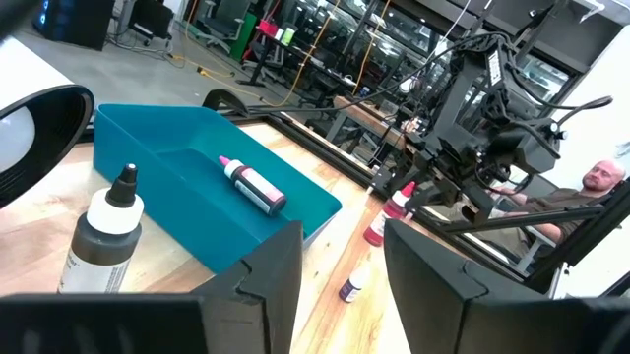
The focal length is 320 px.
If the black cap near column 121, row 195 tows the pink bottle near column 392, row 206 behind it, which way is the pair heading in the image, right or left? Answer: Left.
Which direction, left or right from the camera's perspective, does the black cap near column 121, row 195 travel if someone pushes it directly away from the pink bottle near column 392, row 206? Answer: Left.
